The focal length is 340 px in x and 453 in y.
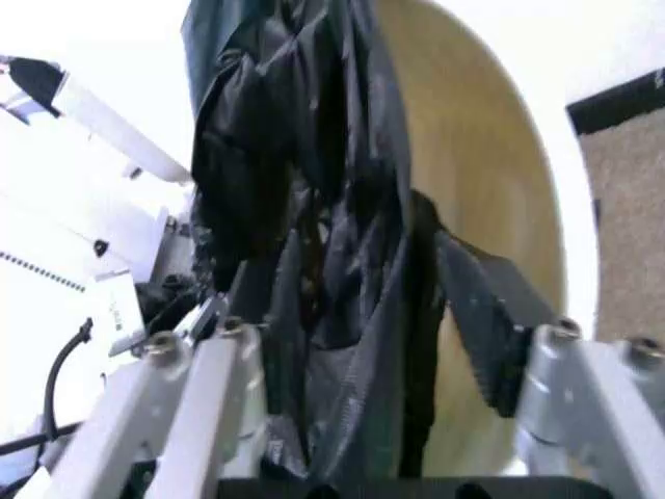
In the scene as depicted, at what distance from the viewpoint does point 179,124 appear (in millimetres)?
667

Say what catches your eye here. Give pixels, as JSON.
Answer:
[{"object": "bin", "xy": [487, 208]}, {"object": "black film", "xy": [343, 313]}]

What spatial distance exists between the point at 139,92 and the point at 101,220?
2.482 feet

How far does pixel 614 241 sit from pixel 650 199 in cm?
5.8

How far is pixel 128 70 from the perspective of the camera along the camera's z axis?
582 mm

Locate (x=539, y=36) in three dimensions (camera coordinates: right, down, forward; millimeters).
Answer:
(272, -207, 430)

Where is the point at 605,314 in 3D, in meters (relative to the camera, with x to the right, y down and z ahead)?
(0.355, 0.061, 0.428)

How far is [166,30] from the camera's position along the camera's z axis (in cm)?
51.5

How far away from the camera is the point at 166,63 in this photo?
0.56 metres

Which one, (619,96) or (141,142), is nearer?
(619,96)

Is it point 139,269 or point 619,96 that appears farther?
point 139,269

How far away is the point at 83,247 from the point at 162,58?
0.86m

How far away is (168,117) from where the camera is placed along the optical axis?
0.66 metres

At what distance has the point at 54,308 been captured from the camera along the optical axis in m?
1.10

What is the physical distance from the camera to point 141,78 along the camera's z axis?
0.59 m

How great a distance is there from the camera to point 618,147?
0.48 meters

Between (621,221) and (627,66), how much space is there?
0.503 feet

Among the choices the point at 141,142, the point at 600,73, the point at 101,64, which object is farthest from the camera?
the point at 141,142
